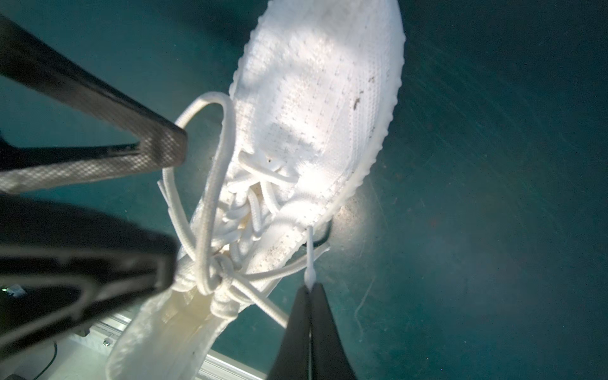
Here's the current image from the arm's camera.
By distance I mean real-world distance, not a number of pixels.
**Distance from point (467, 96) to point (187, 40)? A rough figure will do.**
Straight line: 7 in.

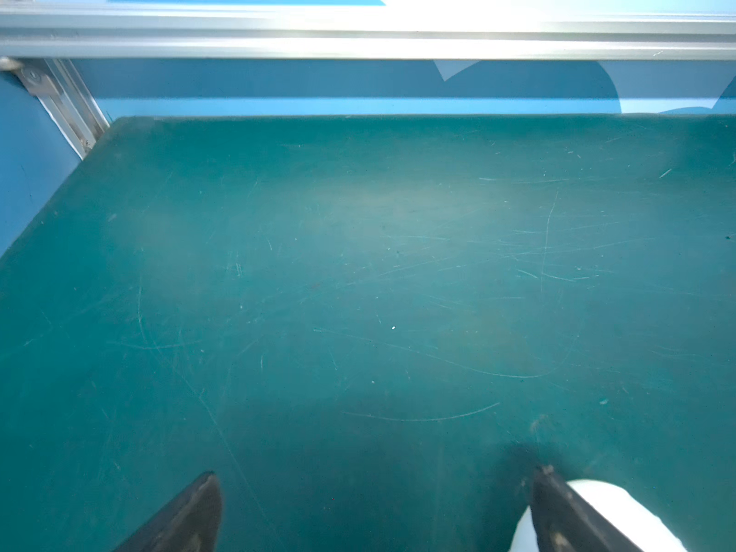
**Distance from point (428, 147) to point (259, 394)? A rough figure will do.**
Straight line: 11 in.

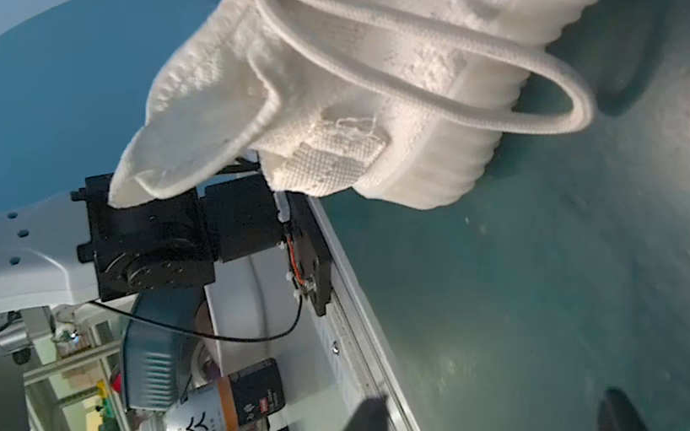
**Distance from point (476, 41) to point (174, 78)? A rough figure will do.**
Straight line: 4 in.

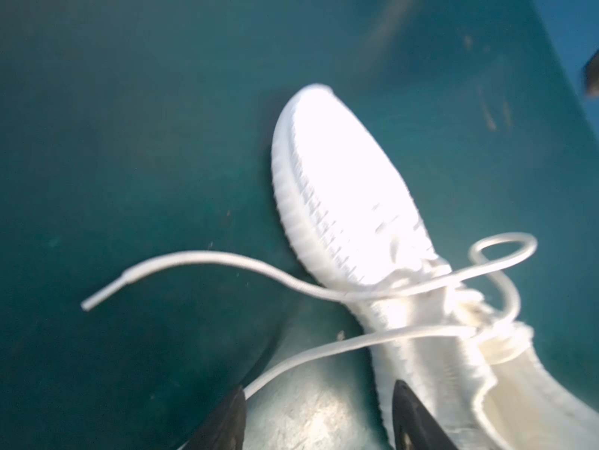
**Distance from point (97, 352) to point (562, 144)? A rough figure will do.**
Straight line: 22 in.

